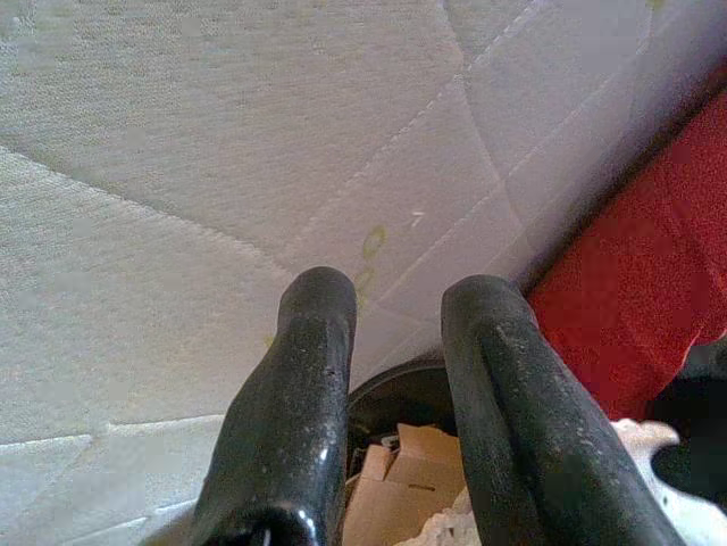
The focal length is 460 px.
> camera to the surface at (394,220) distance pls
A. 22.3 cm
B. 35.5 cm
A.
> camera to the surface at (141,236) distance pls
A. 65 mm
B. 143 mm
B.
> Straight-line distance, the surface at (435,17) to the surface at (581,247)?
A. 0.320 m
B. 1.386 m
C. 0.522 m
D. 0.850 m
A.
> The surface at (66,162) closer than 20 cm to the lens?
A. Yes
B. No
A.
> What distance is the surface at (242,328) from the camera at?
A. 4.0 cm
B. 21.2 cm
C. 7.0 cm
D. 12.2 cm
B.
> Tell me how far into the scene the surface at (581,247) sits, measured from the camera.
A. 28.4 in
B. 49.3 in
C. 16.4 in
C.
